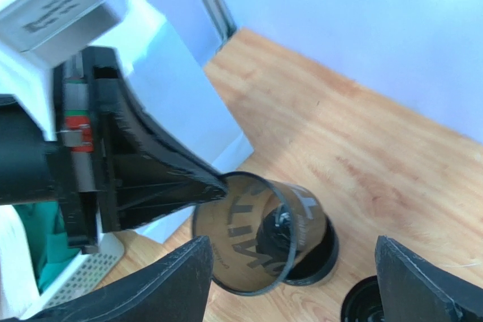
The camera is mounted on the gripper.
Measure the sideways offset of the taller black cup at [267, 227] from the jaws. Probably 0.9 inches left.
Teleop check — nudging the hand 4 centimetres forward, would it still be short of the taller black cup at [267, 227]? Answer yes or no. Yes.
